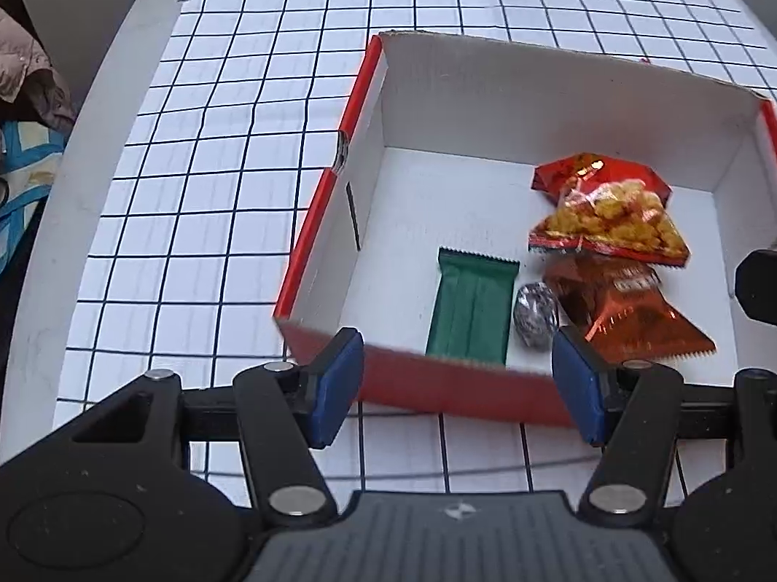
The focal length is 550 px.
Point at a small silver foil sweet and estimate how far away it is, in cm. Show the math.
Position in the image: (536, 315)
Opposite edges: (513, 316), (561, 316)
Span in the image = 561 - 513 = 48 px
Real span ~ 2.9 cm
Distance from the camera = focal length * real span / span in the image = 550 * 2.9 / 48 = 33.2 cm
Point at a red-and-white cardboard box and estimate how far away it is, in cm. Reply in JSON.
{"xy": [560, 89], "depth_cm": 37.1}
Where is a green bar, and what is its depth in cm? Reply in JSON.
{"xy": [470, 311], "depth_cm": 33.8}
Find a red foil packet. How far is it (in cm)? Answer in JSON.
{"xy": [625, 315], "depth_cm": 28.5}
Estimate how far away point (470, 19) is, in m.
0.551
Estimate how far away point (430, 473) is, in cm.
28.9
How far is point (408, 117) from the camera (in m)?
0.406
